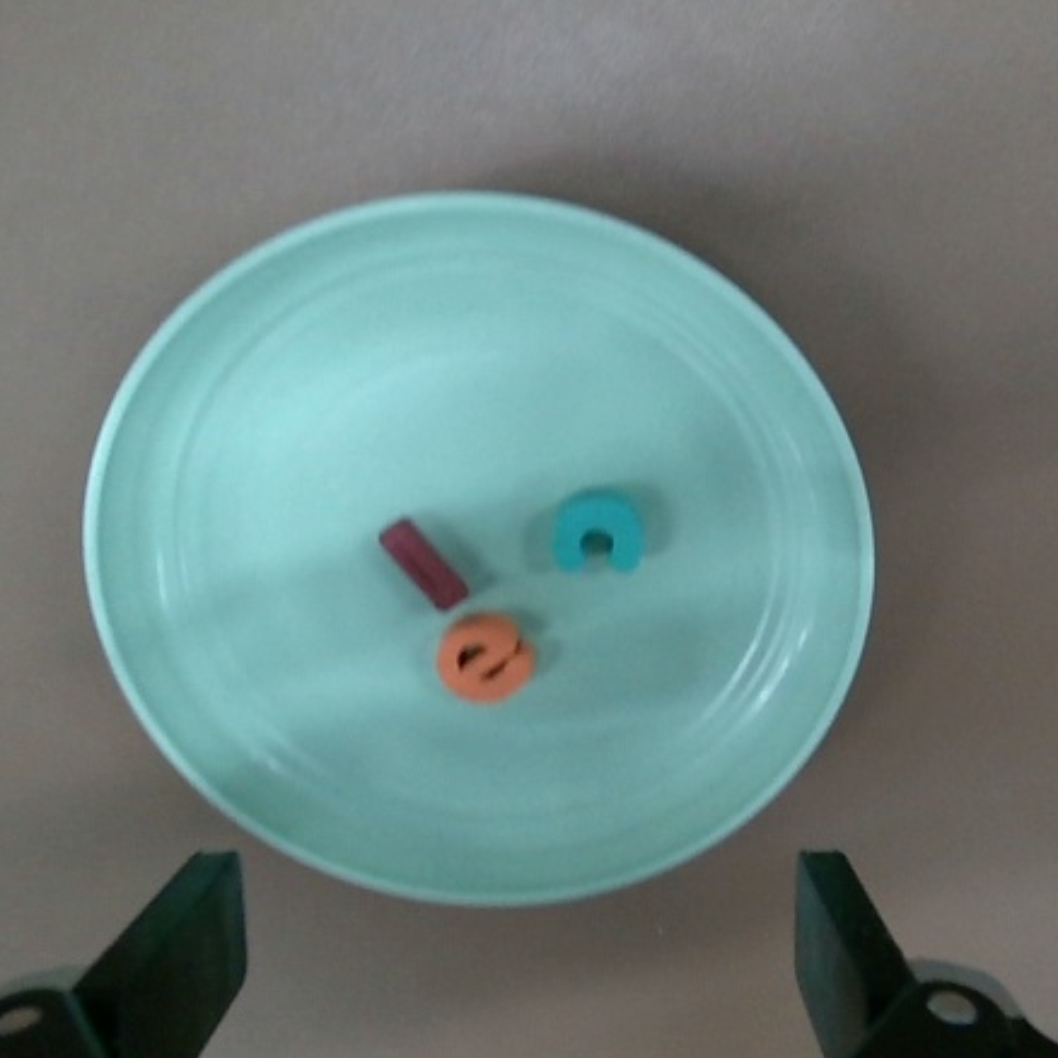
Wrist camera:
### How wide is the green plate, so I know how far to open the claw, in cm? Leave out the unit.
19.3

